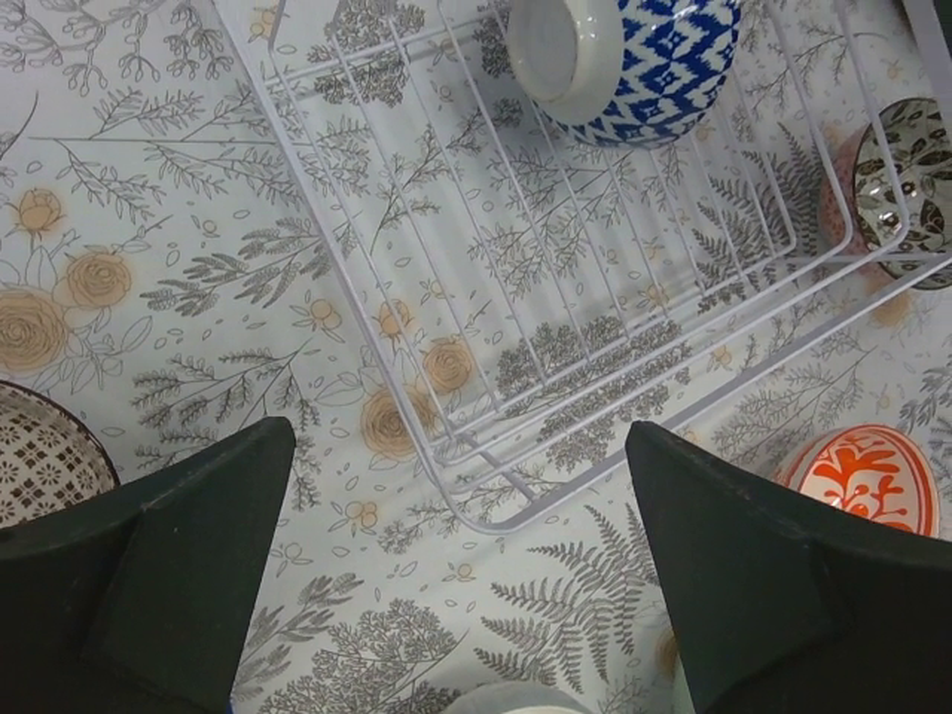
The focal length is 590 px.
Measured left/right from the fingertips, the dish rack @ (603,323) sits 8.4 centimetres to the right.
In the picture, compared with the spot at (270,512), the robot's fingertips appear higher.
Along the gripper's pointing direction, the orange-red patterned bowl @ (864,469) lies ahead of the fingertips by 10.6 centimetres.
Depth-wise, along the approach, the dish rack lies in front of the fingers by 16.2 centimetres.
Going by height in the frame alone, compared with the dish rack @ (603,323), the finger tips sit lower.
